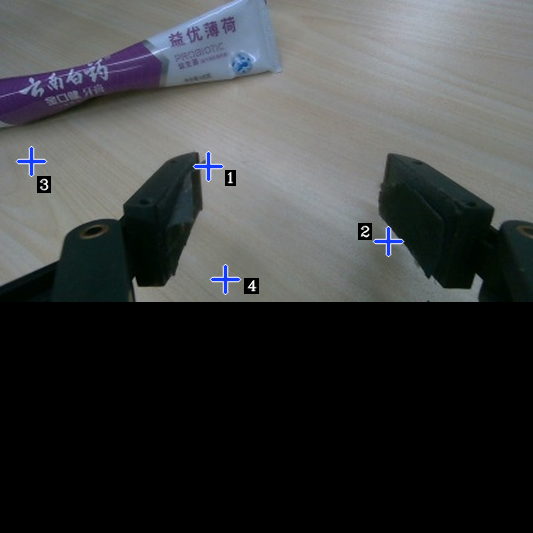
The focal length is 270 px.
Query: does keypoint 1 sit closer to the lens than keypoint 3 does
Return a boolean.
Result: True
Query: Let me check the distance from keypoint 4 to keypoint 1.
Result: Roughly 5.7 cm in a straight line.
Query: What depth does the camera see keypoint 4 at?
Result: Roughly 11.7 cm from the viewpoint.
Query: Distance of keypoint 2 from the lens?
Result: Roughly 11.5 cm.
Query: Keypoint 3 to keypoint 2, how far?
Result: Looks like 20.7 cm.
